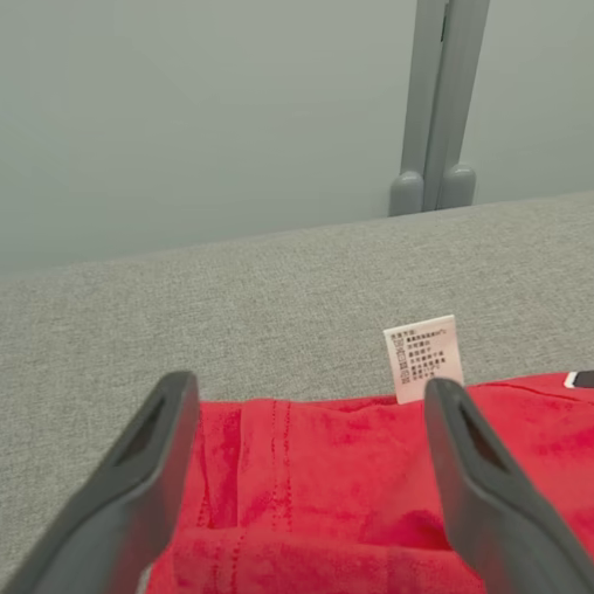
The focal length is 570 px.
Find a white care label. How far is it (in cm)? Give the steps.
Position in the image: (420, 343)
Opposite edges: (391, 366), (458, 352)
Apparent span = √((458 - 391)² + (366 - 352)²) = 68 px
Real span ≈ 2.6 cm
Depth = focal length · real span / apparent span = 570 · 2.6 / 68 = 21.8 cm
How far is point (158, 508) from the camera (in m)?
0.083
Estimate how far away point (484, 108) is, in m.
0.602
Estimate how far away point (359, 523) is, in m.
0.179
